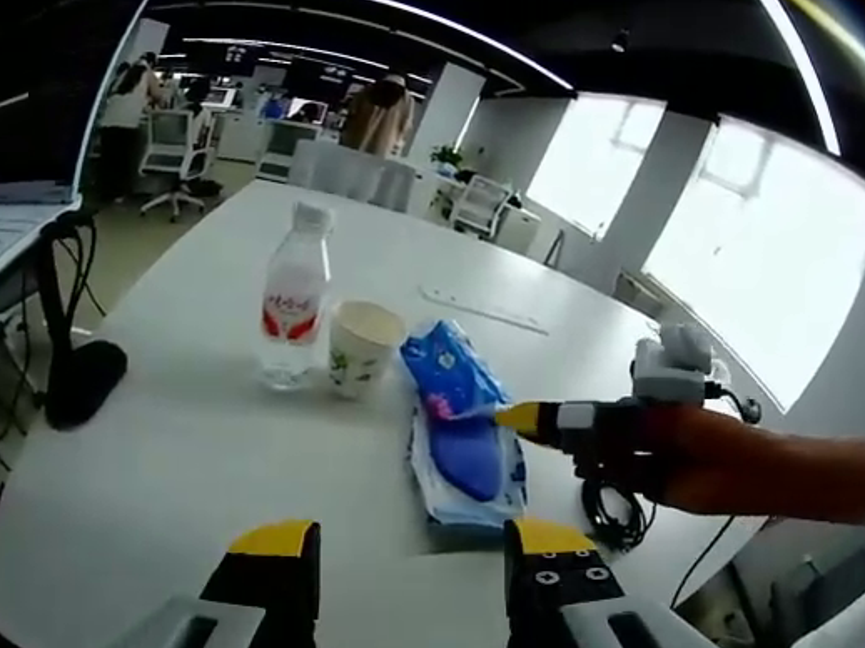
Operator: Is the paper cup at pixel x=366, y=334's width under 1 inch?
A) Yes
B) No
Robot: B) No
